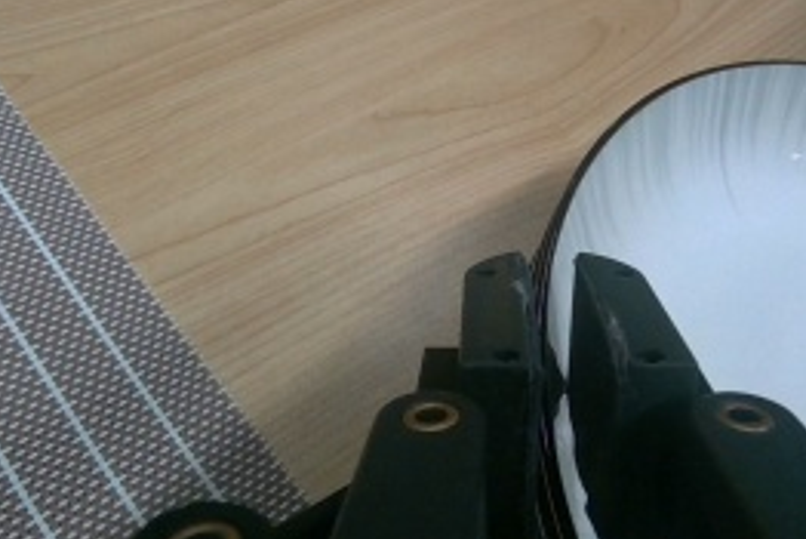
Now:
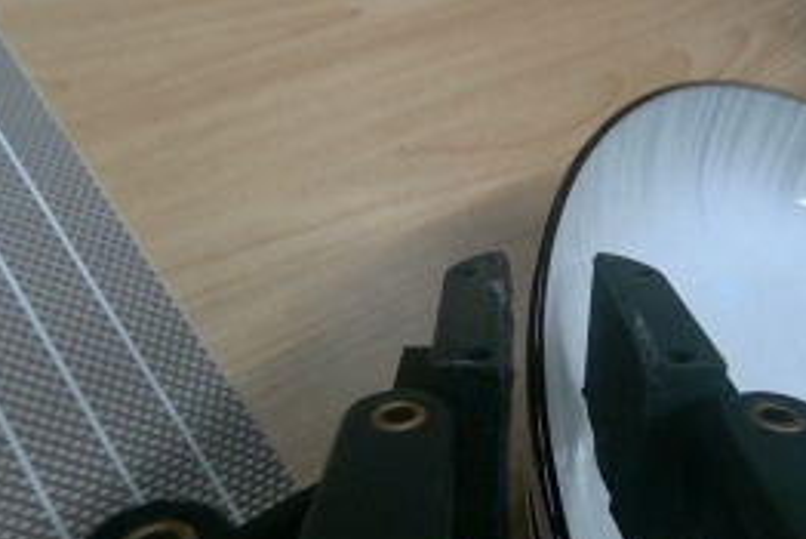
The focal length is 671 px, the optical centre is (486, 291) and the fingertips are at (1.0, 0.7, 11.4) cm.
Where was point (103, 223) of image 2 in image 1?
[71, 215]
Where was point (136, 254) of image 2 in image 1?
[109, 246]
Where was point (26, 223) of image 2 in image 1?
out of view
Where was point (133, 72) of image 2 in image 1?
[95, 59]
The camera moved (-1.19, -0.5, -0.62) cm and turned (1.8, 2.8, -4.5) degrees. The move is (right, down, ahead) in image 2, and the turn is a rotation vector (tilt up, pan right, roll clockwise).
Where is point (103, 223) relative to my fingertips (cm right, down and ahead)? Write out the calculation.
In image 1: (71, 215)
Lens distortion: small
Corrected for the turn = (71, 215) rotated by (-1.8, -2.8, 4.5) degrees = (33, 200)
Shift in x = 33 - 103 = -70 px
Pixels from centre = 33 - 486 = -453 px
Depth = (focal length * move right - pixels from centre * move ahead) / shift = (671 * (-1.19) - (-453) * (-0.62)) / (-70) = (-798.49 - 280.86) / (-70) = -1079.35 / (-70) = 15.4 cm
Right of the camera = (x - centre x) * depth / focal length = (103 - 486) * 15.4 / 671 = -8.8 cm
Down from the camera = (y - centre y) * depth / focal length = (223 - 291) * 15.4 / 671 = -1.6 cm
Offset = (right, down, depth) - fingertips = (-8.8, -1.6, 15.4) - (1.0, 0.7, 11.4) = (-9.8, -2.3, 4.0) cm
Would the fingertips close on that exact spot? no
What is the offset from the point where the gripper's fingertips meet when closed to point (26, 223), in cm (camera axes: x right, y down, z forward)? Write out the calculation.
In image 1: out of view, so can't triangulate
Estimated depth ≈ 14.6 cm
Right of the camera = (x - centre x) * depth / focal length = (26 - 486) * 14.6 / 671 = -10.0 cm
Down from the camera = (y - centre y) * depth / focal length = (223 - 291) * 14.6 / 671 = -1.5 cm
Offset = (right, down, depth) - fingertips = (-10.0, -1.5, 14.6) - (1.0, 0.7, 11.4) = (-11.0, -2.2, 3.2) cm
Would the fingertips close on that exact spot? no
